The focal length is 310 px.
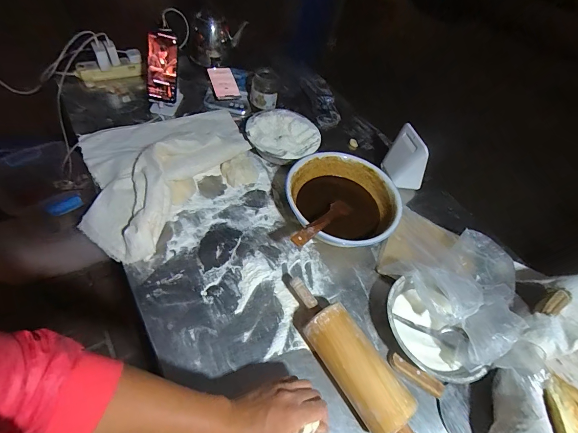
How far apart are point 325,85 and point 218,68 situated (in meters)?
0.325

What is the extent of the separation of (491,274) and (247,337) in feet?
1.600

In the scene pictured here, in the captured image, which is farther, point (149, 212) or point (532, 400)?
point (149, 212)

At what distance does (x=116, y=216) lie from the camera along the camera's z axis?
2.005 feet

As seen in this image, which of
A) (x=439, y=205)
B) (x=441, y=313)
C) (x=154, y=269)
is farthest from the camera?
(x=439, y=205)

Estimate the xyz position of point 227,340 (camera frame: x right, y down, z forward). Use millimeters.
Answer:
(-105, 212, 523)

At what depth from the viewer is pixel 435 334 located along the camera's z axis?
56.7cm

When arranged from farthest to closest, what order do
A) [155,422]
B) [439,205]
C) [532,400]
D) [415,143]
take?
1. [439,205]
2. [415,143]
3. [532,400]
4. [155,422]

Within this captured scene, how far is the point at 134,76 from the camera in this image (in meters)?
0.887

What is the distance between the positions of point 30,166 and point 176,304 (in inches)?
34.79

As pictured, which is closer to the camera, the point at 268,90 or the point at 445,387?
the point at 445,387

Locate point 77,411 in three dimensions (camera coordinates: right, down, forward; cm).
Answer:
(-20.8, 19.1, 30.1)

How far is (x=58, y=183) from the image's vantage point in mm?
1107

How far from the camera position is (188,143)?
2.186 feet

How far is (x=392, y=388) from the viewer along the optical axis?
44.2 cm

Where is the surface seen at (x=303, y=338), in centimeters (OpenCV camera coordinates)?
(2.6, 21.7, 54.3)

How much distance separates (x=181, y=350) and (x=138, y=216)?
251 millimetres

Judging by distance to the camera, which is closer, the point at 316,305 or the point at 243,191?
the point at 316,305

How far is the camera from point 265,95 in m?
0.817

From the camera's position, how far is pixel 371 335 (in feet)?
1.849

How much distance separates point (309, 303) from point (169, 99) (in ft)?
2.099

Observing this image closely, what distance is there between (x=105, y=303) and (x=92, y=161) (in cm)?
95.1

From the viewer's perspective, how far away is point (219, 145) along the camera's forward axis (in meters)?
0.706
